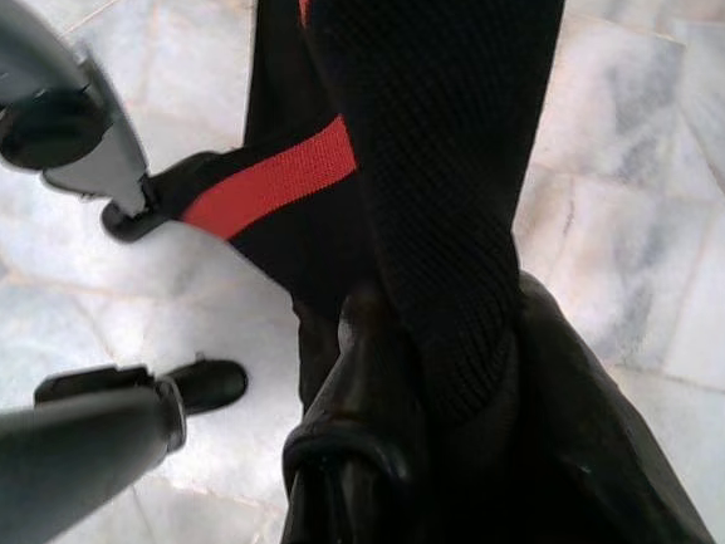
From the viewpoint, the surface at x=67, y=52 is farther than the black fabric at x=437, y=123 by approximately 11.6 inches.
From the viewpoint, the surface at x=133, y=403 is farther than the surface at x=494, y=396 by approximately 12.0 inches.
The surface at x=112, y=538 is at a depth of 27.8 inches.
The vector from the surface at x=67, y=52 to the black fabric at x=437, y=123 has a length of 15.2 inches.
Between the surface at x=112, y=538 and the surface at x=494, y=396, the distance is 32.2 inches.
